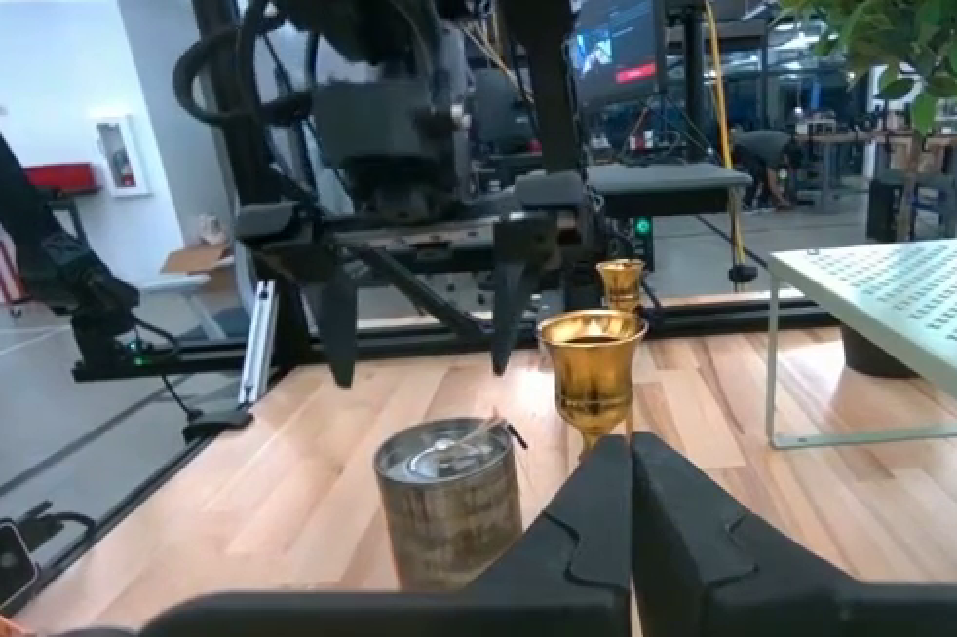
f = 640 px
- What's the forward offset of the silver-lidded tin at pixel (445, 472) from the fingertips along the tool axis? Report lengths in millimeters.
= 193
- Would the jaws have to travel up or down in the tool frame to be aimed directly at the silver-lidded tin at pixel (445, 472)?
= down
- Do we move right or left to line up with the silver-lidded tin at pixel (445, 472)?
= left
